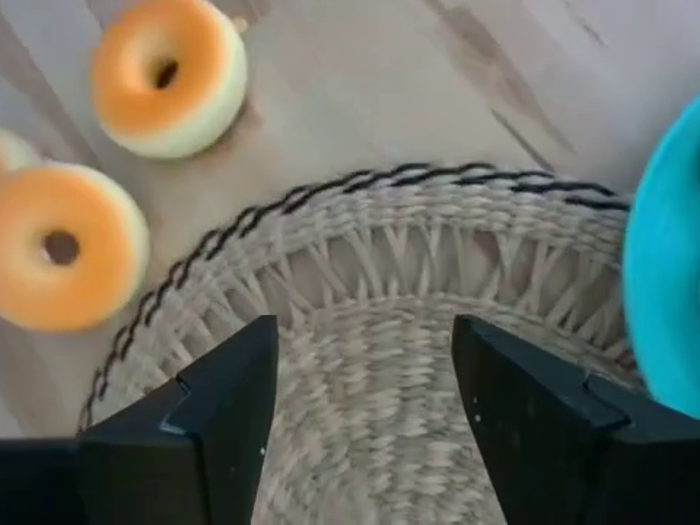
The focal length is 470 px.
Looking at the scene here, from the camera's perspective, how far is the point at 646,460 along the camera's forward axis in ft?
0.177

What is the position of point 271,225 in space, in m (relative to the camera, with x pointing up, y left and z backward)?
(0.018, 0.039, -0.232)

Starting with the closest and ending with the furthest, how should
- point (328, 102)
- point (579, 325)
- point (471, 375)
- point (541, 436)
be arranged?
point (541, 436), point (471, 375), point (579, 325), point (328, 102)

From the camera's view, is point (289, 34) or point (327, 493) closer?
point (327, 493)

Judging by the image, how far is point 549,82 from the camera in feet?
0.723

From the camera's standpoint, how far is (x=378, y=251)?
22.2 centimetres

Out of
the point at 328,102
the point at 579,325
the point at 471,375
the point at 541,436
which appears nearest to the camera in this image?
the point at 541,436

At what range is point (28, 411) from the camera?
0.252 m

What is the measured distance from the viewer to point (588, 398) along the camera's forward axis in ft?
0.226

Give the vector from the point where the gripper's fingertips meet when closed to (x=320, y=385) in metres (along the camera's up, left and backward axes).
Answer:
(-0.040, 0.020, -0.111)

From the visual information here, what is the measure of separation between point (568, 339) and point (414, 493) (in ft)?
0.310

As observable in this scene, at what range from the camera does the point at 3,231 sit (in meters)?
0.210

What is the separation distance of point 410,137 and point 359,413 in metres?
0.132

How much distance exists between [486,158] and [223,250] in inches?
5.28

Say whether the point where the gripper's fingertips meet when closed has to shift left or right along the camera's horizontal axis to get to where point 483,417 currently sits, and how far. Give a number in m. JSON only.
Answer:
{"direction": "right", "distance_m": 0.020}

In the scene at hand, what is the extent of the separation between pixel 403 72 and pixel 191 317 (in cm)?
16.0

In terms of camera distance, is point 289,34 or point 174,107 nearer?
point 174,107

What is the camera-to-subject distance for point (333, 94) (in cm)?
23.8

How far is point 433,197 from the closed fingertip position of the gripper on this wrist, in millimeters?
124

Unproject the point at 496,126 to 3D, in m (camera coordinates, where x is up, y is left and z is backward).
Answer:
(0.064, -0.068, -0.223)

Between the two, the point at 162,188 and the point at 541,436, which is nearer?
the point at 541,436

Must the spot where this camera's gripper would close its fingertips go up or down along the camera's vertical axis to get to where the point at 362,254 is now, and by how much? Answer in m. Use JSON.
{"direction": "up", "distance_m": 0.021}

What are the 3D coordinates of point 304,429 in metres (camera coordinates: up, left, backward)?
(-0.077, 0.022, -0.219)

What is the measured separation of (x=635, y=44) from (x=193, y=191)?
0.221m

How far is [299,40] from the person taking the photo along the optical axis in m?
0.243

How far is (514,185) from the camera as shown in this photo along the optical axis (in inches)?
8.46

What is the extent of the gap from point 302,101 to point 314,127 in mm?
16
